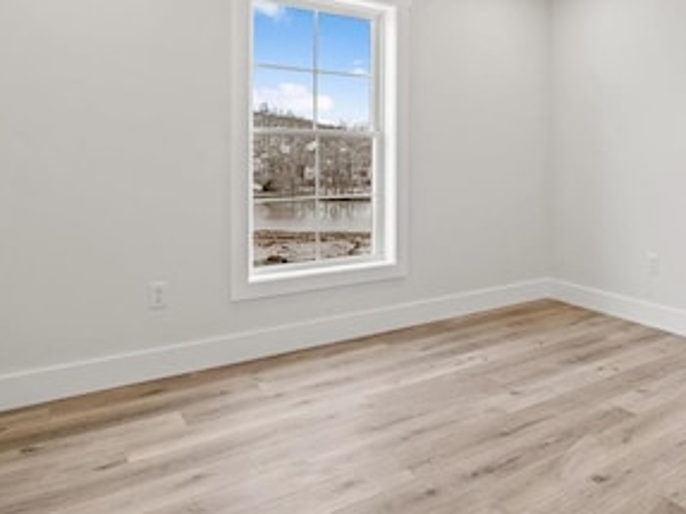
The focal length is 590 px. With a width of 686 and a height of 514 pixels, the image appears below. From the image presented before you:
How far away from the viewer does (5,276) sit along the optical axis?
10.4 ft

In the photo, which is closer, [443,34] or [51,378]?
[51,378]

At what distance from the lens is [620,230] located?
3.89 metres

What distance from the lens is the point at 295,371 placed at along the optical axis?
3439 millimetres

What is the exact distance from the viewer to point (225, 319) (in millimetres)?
3611

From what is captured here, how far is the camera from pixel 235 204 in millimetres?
3516

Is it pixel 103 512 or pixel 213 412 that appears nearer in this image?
pixel 103 512

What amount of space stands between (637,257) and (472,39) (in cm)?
195

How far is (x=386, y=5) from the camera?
3727 mm

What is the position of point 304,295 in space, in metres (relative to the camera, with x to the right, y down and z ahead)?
(-0.17, 0.20, 3.79)

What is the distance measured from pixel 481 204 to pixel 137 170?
2.21 m

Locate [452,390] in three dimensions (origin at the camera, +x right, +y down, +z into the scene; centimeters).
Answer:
(56, 64, 297)

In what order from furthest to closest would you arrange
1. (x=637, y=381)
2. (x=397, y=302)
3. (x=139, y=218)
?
(x=397, y=302), (x=139, y=218), (x=637, y=381)

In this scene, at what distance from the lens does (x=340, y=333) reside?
3894 millimetres

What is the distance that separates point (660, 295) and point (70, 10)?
3668mm

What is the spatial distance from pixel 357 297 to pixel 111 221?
1.43 metres

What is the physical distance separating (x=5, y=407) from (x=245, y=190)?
137 cm

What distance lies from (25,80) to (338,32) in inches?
65.2

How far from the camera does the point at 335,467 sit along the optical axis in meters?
2.40

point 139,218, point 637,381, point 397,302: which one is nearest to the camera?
point 637,381

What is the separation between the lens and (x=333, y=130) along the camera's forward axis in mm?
3881

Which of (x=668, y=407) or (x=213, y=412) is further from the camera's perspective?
(x=213, y=412)

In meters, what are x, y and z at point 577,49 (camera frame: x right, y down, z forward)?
(1.76, -1.58, 4.07)
